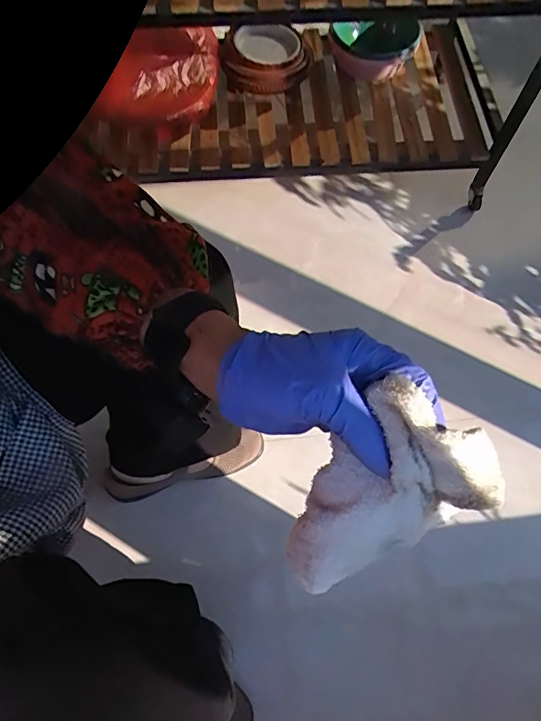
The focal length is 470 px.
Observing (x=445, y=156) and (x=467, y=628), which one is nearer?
(x=445, y=156)

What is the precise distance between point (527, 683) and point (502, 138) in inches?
87.55

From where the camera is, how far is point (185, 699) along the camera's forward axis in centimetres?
27.8

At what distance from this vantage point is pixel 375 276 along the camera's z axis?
98.2 centimetres

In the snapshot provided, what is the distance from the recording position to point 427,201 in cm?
108.2

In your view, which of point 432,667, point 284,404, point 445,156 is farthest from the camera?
point 432,667

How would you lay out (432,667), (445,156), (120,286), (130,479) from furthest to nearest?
(432,667) > (445,156) > (130,479) > (120,286)

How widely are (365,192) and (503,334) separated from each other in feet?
1.381

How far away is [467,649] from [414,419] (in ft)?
8.419

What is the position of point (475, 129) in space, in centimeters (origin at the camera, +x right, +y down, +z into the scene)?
(40.8, -45.8, 94.1)

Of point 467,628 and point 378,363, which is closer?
point 378,363

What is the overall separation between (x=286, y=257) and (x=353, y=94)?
352 millimetres

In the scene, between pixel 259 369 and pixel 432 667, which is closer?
pixel 259 369

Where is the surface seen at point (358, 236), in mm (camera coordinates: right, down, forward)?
(185, -260, 992)

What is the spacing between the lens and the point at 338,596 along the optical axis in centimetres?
249.4

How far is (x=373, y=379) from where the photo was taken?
0.859 feet

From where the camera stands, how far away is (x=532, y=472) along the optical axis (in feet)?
2.683

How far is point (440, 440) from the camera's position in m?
0.236

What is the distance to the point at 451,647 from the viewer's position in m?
2.288

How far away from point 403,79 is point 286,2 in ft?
1.445

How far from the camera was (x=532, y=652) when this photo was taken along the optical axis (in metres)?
2.113

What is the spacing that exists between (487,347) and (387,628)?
2.120 meters

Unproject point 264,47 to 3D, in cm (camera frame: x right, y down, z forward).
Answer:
(-1.3, -62.2, 94.3)
